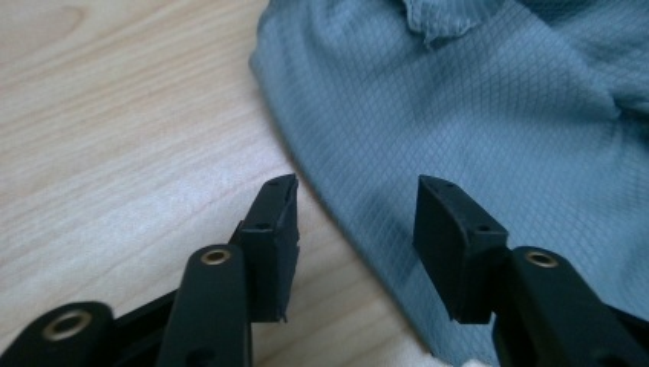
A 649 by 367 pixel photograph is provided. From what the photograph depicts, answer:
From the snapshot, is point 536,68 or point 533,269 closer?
point 533,269

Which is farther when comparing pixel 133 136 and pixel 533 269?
pixel 133 136

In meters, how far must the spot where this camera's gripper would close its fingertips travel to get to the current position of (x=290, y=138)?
0.03

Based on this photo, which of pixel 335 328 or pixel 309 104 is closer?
pixel 335 328

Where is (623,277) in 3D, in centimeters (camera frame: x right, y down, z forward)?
(9.8, 3.1, 10.8)

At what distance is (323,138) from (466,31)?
67 mm

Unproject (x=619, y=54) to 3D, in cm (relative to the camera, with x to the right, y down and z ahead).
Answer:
(11.8, -5.2, 13.2)

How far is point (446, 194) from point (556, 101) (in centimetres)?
8.2

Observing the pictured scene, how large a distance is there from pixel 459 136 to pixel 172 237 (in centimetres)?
10.9

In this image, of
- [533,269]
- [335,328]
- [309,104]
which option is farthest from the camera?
[309,104]

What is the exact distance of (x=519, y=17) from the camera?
0.405 ft

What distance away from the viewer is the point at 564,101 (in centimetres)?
12.8

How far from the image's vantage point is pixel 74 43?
126mm

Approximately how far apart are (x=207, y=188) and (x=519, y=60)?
123 mm

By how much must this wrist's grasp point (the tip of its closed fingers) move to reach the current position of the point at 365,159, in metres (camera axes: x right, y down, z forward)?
(0.005, -0.016, 0.006)

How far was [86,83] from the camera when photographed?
12.1 cm

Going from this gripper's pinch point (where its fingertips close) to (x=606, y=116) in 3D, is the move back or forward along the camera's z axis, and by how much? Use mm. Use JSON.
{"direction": "forward", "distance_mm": 19}

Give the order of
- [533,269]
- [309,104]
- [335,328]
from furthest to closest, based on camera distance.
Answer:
[309,104] → [335,328] → [533,269]

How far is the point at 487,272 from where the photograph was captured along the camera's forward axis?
70 mm

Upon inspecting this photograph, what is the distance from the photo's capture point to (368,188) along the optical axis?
11.7 cm

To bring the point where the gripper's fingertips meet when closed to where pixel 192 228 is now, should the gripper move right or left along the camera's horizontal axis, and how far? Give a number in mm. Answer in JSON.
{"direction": "left", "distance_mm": 53}

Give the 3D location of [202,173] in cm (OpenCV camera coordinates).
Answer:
(-4.2, -0.4, 11.4)

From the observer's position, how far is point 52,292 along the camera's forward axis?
97 millimetres

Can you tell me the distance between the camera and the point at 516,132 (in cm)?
13.1

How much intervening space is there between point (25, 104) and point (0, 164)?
2.3cm

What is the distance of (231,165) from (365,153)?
4.7 cm

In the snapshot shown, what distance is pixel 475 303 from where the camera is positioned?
7.3cm
